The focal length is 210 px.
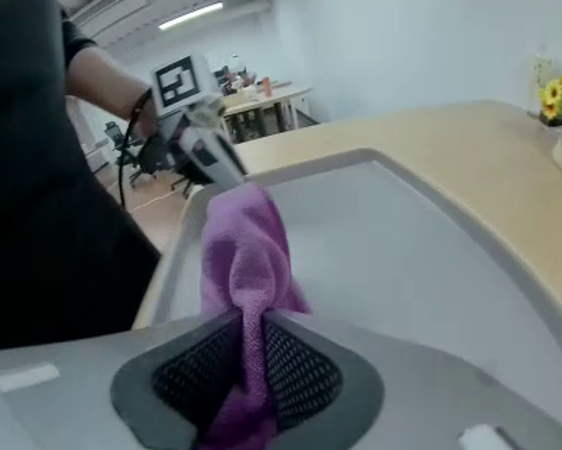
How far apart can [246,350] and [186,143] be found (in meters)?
0.230

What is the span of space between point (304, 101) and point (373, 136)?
3360mm

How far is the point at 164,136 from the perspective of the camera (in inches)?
8.65

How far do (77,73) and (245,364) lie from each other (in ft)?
1.401

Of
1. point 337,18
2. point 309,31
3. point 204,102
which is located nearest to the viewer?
point 204,102

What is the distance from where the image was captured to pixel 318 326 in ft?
0.300

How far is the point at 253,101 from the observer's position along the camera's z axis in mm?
1399

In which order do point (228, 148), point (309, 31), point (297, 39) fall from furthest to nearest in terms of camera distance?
point (297, 39) → point (309, 31) → point (228, 148)

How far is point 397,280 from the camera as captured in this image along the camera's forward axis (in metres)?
0.141

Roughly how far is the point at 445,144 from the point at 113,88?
53.4 cm

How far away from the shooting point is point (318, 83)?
2293mm

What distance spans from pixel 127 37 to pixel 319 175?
224.91 inches

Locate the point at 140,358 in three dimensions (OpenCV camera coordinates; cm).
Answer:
(-4.4, 4.5, 5.5)

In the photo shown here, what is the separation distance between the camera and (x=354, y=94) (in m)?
1.597

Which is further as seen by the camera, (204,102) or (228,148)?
(228,148)

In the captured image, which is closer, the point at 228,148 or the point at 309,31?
the point at 228,148

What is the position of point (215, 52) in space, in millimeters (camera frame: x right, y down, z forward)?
(-1285, -3618, 3458)

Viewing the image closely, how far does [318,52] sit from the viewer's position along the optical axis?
6.320ft

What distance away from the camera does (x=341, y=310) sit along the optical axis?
13.5cm

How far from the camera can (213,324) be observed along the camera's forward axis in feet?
0.296

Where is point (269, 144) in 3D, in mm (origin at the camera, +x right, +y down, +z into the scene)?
(-26, -190, 476)

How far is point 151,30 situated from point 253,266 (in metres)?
5.605
